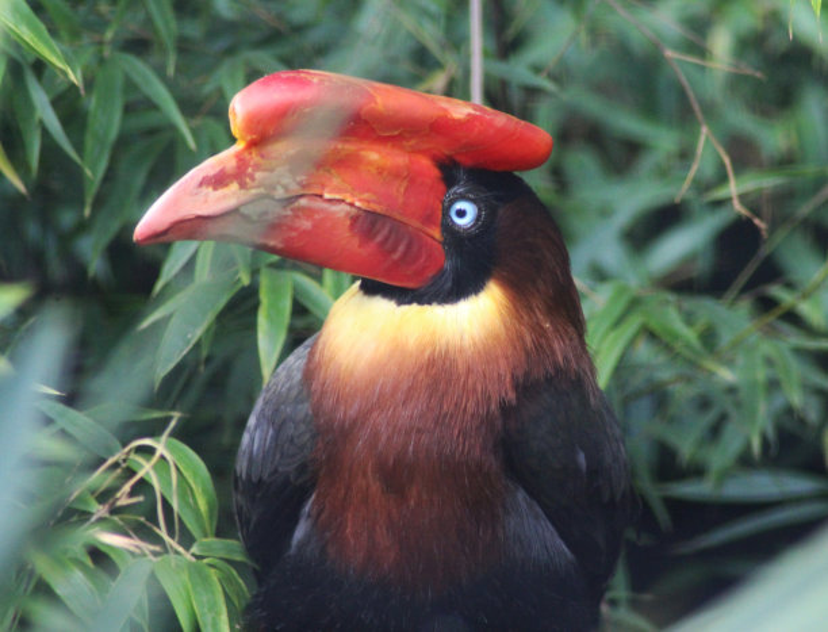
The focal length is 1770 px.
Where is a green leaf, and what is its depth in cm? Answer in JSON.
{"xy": [102, 126], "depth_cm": 88.2}
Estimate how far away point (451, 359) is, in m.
0.760
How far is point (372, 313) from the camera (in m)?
0.771
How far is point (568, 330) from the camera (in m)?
0.789
